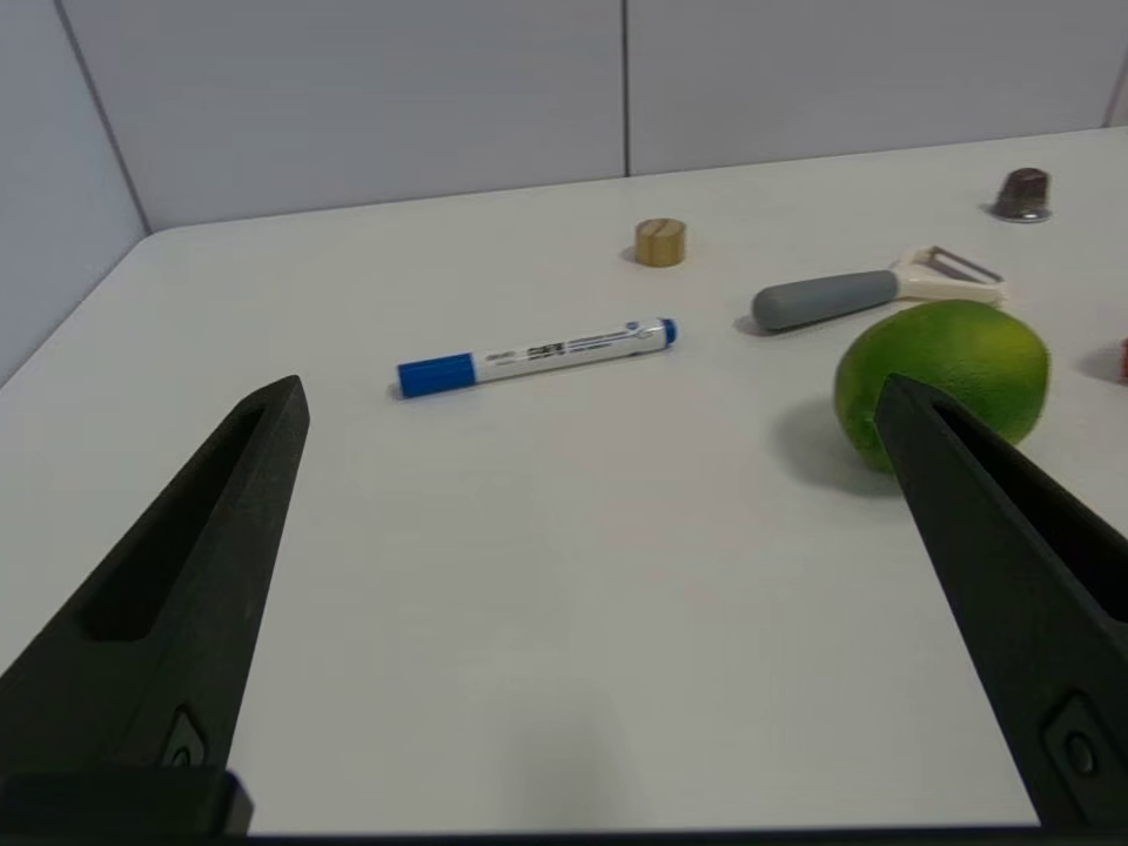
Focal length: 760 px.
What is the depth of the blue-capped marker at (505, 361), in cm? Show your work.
Actual span: about 14.4 cm
Opposite edges: (398, 382), (676, 330)
Apparent span = sqrt((676 - 398)^2 + (382 - 330)^2) = 283 px
Depth = focal length * actual span / apparent span = 760 * 14.4 / 283 = 38.7 cm
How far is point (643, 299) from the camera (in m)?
0.449
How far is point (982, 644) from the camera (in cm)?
9.5
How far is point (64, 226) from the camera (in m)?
0.511
